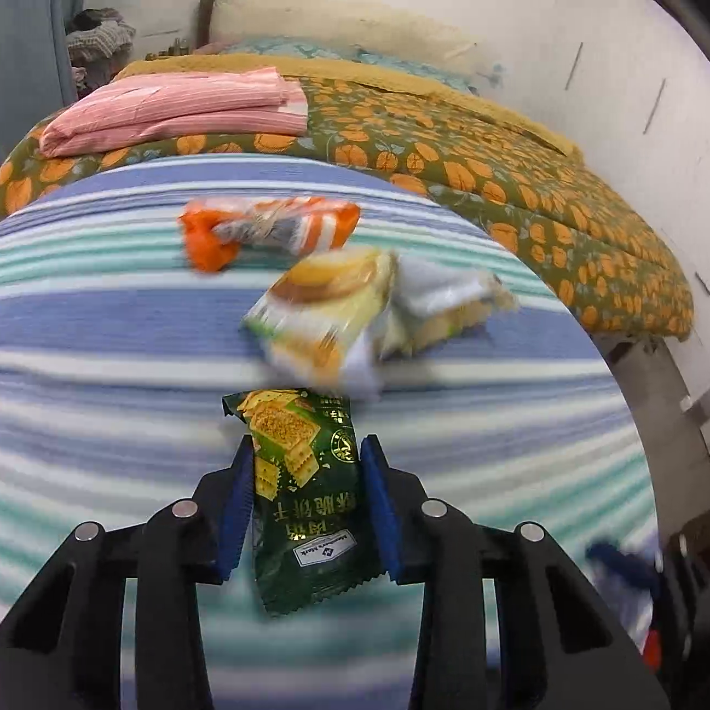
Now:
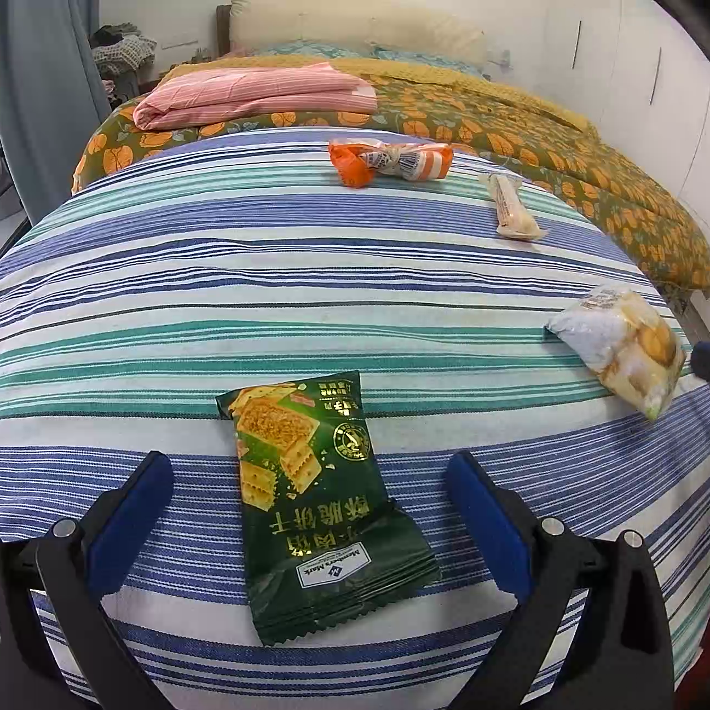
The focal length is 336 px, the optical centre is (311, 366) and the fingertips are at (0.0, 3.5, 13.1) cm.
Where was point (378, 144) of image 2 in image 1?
[250, 205]
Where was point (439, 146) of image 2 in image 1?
[334, 207]
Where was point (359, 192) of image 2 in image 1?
[208, 284]
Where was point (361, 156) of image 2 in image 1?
[213, 231]
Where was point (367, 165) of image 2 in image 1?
[221, 242]
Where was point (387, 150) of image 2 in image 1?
[257, 215]
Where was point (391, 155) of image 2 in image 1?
[260, 223]
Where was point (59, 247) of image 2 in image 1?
out of view
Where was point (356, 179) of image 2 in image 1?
[206, 263]
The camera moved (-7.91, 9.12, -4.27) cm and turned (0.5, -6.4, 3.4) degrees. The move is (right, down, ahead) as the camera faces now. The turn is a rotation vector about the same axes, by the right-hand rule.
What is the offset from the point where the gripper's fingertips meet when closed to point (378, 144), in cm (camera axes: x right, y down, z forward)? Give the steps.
In image 1: (250, 205)
Lens distortion: too large to triangulate
Depth by eye ≈ 23.0 cm
Right of the camera ≈ 5.6 cm
Down from the camera ≈ -18.4 cm
From the fingertips = (right, down, depth) − fingertips = (5.6, -18.4, 23.0) − (0.0, 3.5, 13.1) = (5.6, -21.9, 9.9) cm
Would the fingertips close on that exact spot? no
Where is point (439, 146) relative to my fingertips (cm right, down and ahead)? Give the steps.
In image 1: (334, 207)
Lens distortion: too large to triangulate
Depth by eye ≈ 22.8 cm
Right of the camera ≈ 11.0 cm
Down from the camera ≈ -18.8 cm
From the fingertips = (right, down, depth) − fingertips = (11.0, -18.8, 22.8) − (0.0, 3.5, 13.1) = (11.0, -22.3, 9.7) cm
Would the fingertips close on that exact spot? no
